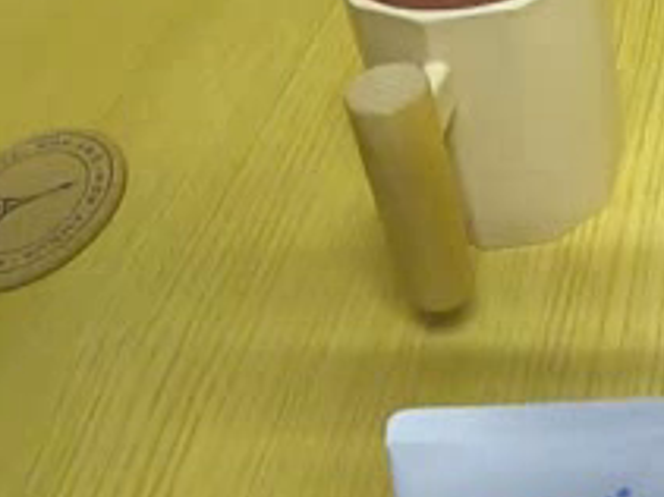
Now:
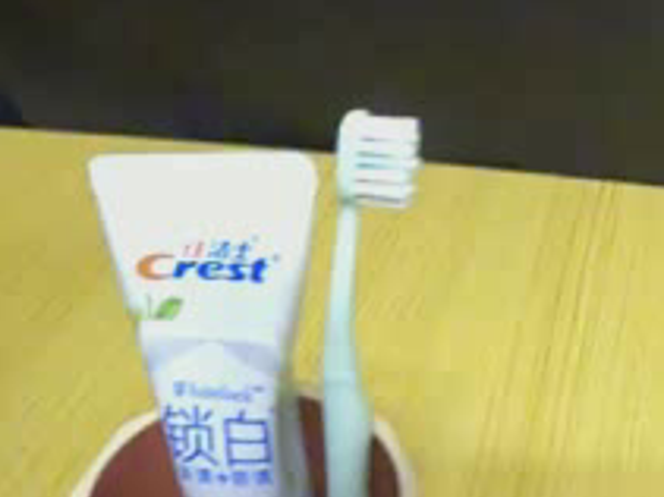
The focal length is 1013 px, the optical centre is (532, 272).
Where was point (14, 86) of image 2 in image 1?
out of view
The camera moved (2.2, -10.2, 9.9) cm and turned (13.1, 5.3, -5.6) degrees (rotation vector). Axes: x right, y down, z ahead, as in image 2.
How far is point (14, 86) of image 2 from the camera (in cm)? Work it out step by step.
In image 1: out of view, so can't triangulate
Depth by eye: about 50.3 cm
